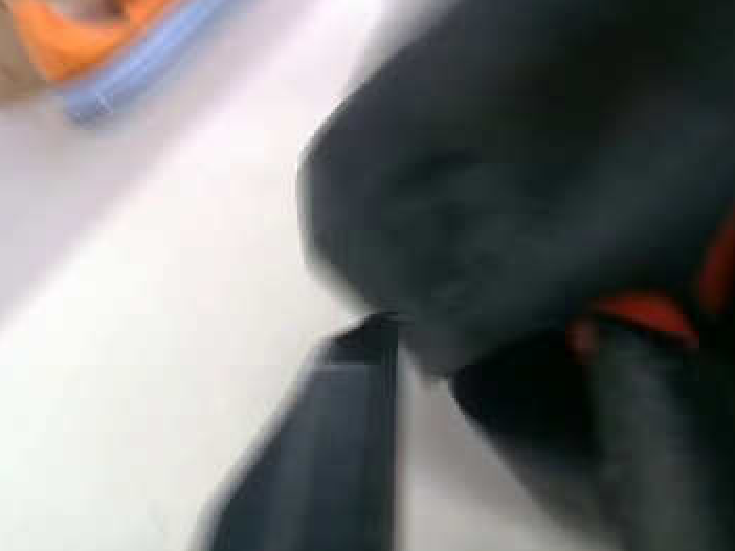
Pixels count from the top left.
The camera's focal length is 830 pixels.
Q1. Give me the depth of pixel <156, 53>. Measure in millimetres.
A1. About 452 mm from the camera.

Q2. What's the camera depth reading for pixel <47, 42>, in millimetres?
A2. It's 467 mm away.

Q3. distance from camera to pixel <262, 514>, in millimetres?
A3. Somewhere near 67 mm.

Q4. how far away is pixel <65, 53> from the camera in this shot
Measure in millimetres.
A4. I'd say 461 mm.

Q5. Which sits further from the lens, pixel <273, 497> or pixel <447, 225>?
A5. The more distant is pixel <447, 225>.

